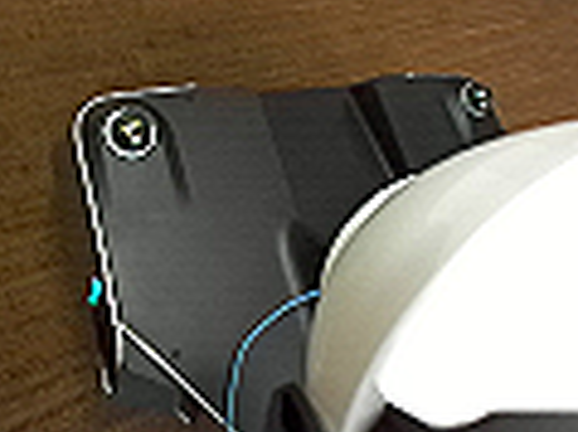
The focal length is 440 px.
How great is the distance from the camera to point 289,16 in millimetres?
961

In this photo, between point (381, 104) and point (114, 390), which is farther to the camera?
point (381, 104)

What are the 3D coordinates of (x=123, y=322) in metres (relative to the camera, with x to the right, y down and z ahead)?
(-0.155, 0.100, 0.401)

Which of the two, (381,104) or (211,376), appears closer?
(211,376)

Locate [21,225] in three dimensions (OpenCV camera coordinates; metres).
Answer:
(-0.419, 0.015, 0.655)

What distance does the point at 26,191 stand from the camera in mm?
672

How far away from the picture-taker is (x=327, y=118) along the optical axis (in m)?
0.644

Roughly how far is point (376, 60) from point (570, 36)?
70.4cm

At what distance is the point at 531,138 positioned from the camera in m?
0.144

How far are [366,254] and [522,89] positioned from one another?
4.120 feet

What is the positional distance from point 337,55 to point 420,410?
95.4 cm

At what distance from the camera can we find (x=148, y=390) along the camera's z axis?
1.407 feet

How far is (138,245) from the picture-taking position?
1.408 ft

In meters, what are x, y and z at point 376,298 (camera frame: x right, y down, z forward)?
(0.024, 0.023, 0.126)

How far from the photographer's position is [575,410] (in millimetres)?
141

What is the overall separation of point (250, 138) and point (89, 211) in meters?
0.203

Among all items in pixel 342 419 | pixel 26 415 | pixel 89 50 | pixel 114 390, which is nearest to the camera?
pixel 342 419

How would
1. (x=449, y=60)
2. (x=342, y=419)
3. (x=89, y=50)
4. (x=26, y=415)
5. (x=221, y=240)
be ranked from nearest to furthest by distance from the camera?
(x=342, y=419)
(x=221, y=240)
(x=26, y=415)
(x=89, y=50)
(x=449, y=60)

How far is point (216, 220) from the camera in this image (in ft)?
1.546

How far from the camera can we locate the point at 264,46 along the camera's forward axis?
0.918 m

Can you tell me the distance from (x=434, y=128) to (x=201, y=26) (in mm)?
499

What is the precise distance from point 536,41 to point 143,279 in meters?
1.330

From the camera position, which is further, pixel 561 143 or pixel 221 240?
pixel 221 240
